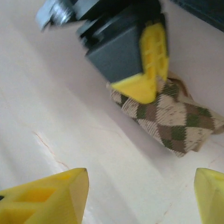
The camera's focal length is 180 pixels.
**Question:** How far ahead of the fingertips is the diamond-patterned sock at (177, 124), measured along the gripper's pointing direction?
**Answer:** 0.071m

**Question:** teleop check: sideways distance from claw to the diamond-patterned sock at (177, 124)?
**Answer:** Right: 0.032m

